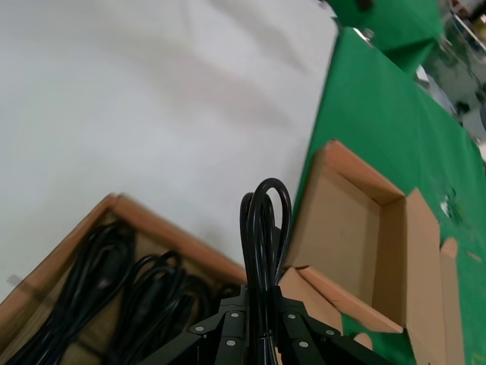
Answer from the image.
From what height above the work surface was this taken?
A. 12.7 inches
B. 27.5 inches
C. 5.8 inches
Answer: A. 12.7 inches
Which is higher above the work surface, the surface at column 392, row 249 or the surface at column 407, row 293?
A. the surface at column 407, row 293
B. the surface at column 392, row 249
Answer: A. the surface at column 407, row 293
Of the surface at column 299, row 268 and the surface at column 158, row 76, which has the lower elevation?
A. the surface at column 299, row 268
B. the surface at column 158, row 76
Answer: B. the surface at column 158, row 76
